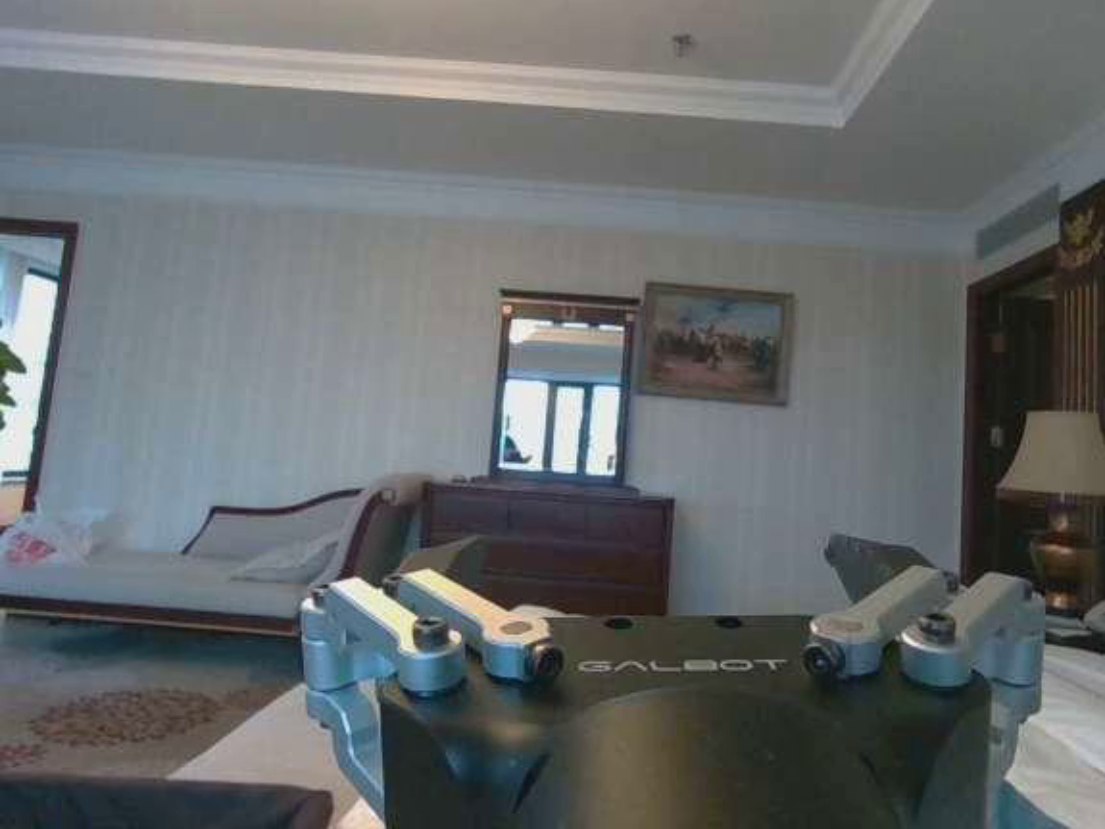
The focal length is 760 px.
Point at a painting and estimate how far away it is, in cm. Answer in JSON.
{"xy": [715, 343], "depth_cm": 402.2}
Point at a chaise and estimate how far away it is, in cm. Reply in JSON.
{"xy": [212, 560], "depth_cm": 362.6}
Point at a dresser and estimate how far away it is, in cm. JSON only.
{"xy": [546, 547], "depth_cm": 342.1}
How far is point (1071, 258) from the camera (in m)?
3.092
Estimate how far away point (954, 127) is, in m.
3.127
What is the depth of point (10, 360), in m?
4.074
